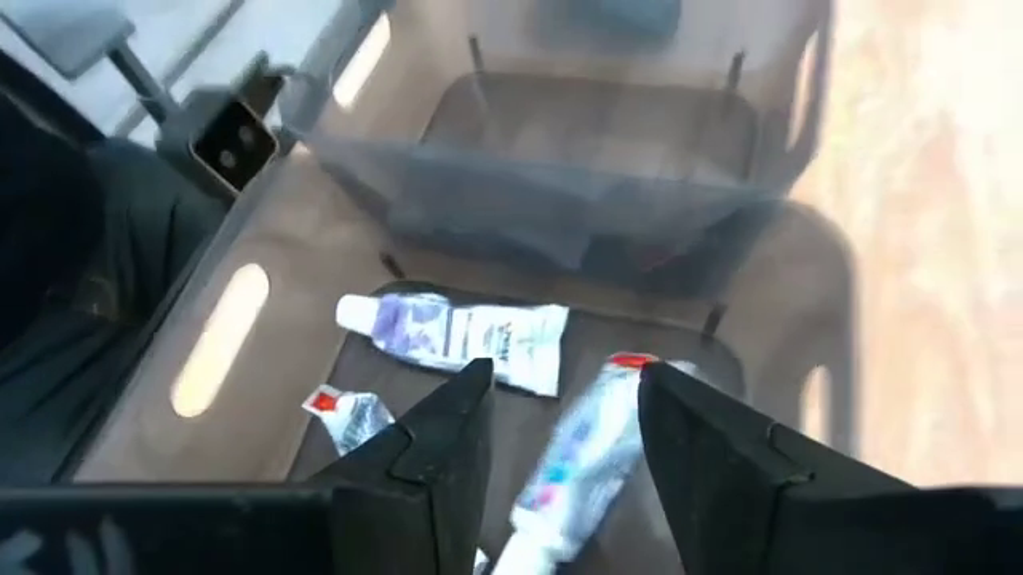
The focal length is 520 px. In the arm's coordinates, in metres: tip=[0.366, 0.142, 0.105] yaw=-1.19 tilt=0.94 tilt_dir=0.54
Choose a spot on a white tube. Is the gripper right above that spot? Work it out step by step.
White tube: at (579, 448)
Spot straight below the gripper: (596, 469)
Error right in the image: about -0.006 m
Error up in the image: about 0.007 m
Image right, in the arm's axes = (cos(yaw), sin(yaw)) = (cos(-1.19), sin(-1.19)) = (0.372, -0.928)
Image up, in the arm's axes = (-sin(yaw), cos(yaw)) = (0.928, 0.372)
Move = error right * image right + error up * image up = -0.006 * (0.372, -0.928) + 0.007 * (0.928, 0.372) = (0.004, 0.008) m
Goal = tip + move = (0.366, 0.142) + (0.004, 0.008) = (0.370, 0.150) m
Length of the move = sqrt(0.004^2 + 0.008^2) = 0.009 m
Lined up (within 0.02 m)? 0.009 < 0.02, so yes
